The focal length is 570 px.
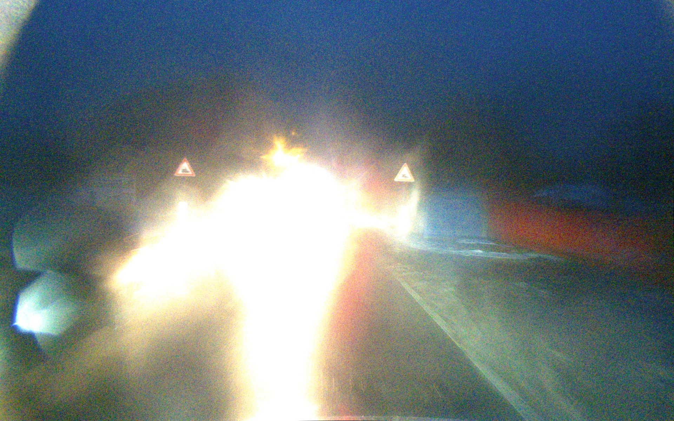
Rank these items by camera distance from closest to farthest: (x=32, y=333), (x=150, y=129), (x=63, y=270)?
(x=32, y=333)
(x=63, y=270)
(x=150, y=129)

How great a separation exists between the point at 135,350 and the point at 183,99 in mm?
19377

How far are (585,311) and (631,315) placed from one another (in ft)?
2.29

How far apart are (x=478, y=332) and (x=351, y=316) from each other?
1.82 meters

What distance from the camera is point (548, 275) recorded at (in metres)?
15.0

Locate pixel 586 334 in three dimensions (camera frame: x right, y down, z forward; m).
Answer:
(3.08, 1.53, 7.15)

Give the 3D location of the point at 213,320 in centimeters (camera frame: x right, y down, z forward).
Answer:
(-170, 143, 750)

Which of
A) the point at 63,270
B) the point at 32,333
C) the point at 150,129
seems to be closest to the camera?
the point at 32,333

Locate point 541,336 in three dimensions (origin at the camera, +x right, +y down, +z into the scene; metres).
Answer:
(2.38, 1.48, 6.77)

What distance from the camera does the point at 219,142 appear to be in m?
24.5

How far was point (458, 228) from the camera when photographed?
24.4 metres

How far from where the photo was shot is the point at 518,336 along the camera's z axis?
268 inches

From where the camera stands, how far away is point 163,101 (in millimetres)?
23716

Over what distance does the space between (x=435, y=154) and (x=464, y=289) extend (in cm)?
1386

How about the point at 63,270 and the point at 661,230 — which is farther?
the point at 661,230

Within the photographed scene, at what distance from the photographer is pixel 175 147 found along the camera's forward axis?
24.0 m

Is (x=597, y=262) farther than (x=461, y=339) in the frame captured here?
Yes

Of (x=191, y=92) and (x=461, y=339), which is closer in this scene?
(x=461, y=339)

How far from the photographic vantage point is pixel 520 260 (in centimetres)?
1835

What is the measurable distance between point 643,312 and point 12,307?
9.53 metres

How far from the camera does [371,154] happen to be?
24.5 metres

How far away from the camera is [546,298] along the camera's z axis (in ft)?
34.2

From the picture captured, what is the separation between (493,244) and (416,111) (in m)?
6.89
